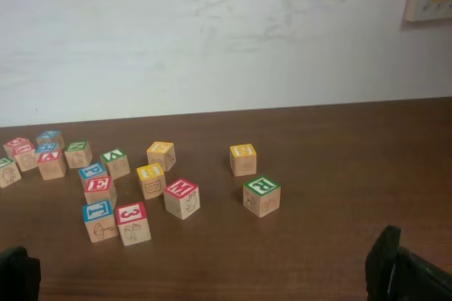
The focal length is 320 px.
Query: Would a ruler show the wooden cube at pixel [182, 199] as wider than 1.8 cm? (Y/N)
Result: Y.
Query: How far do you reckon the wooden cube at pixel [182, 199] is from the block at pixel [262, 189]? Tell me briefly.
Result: It's about 8.9 cm.
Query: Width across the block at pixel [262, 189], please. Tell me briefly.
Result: Approximately 3.9 cm.
